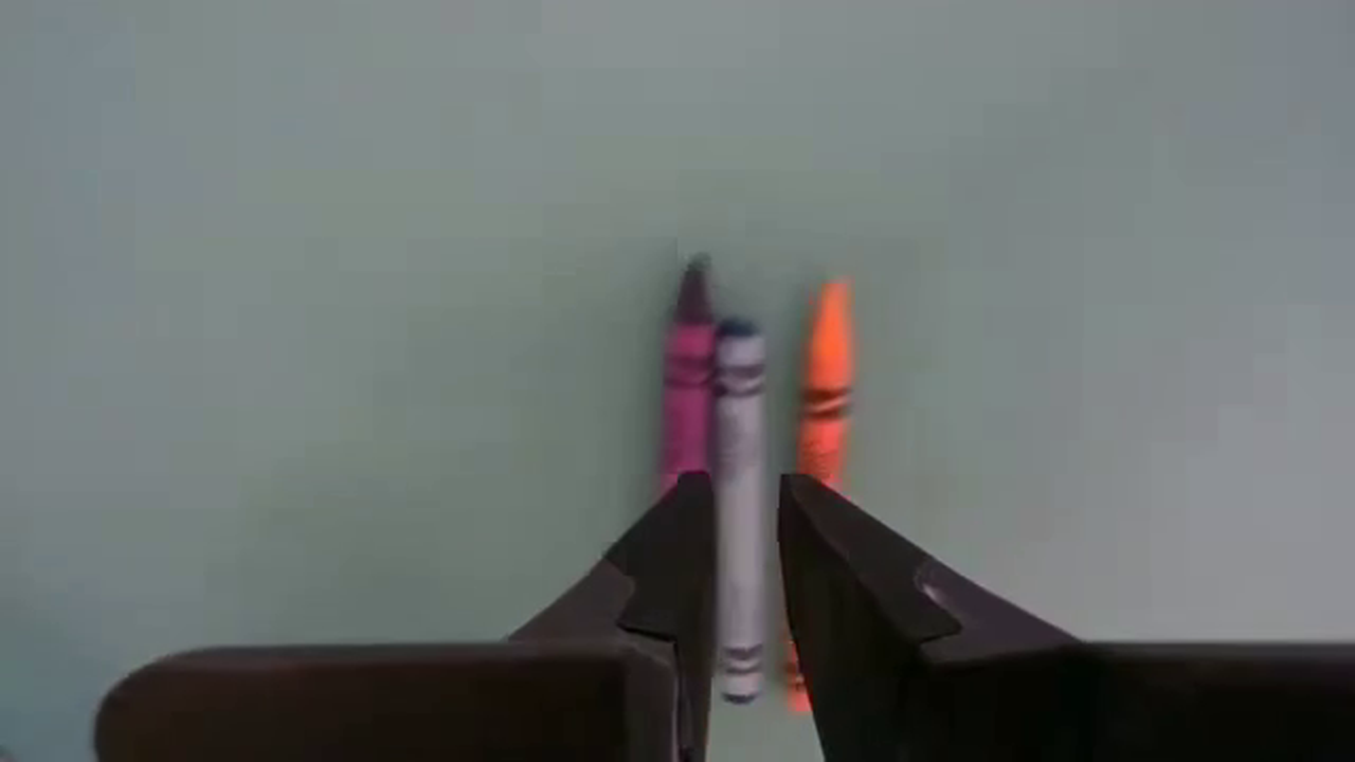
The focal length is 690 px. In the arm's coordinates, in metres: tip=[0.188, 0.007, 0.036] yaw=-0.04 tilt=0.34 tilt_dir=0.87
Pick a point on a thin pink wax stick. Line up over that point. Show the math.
Thin pink wax stick: at (689, 382)
Spot straight below the gripper: (683, 453)
Gap right in the picture ~ 0.000 m
Gap up in the picture ~ 0.017 m
Picture right, in the arm's axes = (cos(yaw), sin(yaw)) = (cos(-0.04), sin(-0.04)) = (0.999, -0.040)
Picture up, in the arm's axes = (-sin(yaw), cos(yaw)) = (0.040, 0.999)
Move = gap right * picture right + gap up * picture up = 0.000 * (0.999, -0.040) + 0.017 * (0.040, 0.999) = (0.001, 0.017) m
Target = tip + move = (0.188, 0.007) + (0.001, 0.017) = (0.189, 0.024) m
Distance to move = sqrt(0.001**2 + 0.017**2) = 0.017 m
Lined up before moving (within 0.02 m)? 0.017 < 0.02, so yes
